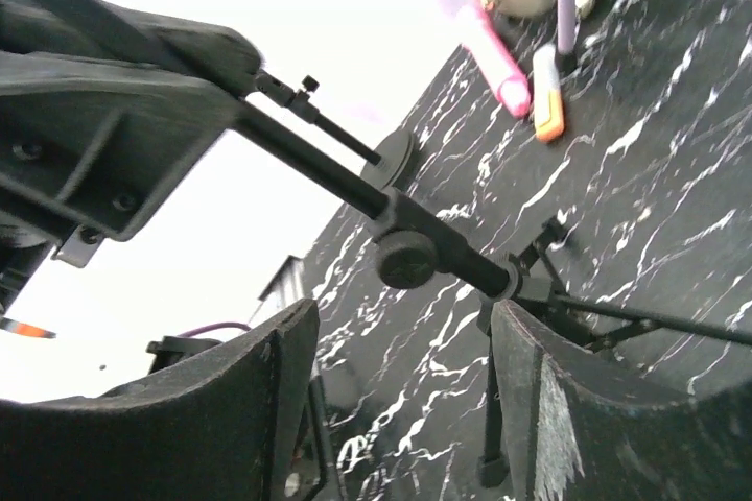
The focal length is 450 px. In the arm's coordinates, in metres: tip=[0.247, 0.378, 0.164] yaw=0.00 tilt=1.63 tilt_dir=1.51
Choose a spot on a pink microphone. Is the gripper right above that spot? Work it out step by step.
Pink microphone: pixel (508, 80)
Spot straight below the gripper: (625, 434)
Error right in the image ≈ 0.014 m, after correcting for the viewing angle (in raw pixels, the point is left of the landing spot)
Error up in the image ≈ 0.313 m
Image right, in the arm's axes = (cos(yaw), sin(yaw)) = (cos(0.00), sin(0.00)) = (1.000, 0.000)
Image up, in the arm's axes = (-sin(yaw), cos(yaw)) = (0.000, 1.000)
Move = error right × image right + error up × image up = 0.014 × (1.000, 0.000) + 0.313 × (0.000, 1.000) = (0.014, 0.313) m
Target = tip + move = (0.247, 0.378) + (0.014, 0.313) = (0.261, 0.691) m
Distance to move = √(0.014² + 0.313²) = 0.313 m
Lined up (within 0.02 m)? 0.313 ≥ 0.02, so no
